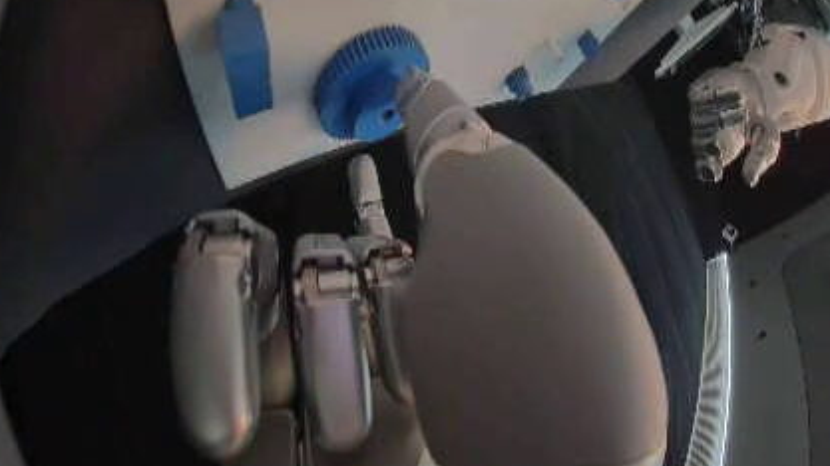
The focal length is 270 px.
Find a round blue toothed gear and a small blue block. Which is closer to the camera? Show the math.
Round blue toothed gear: pixel (367, 80), depth ~ 10.9 cm
Small blue block: pixel (245, 48), depth ~ 5.1 cm
Compare the depths: 5.1 < 10.9
Closer: small blue block
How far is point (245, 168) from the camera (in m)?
0.12
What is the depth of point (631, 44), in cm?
37.8
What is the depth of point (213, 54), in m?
0.06
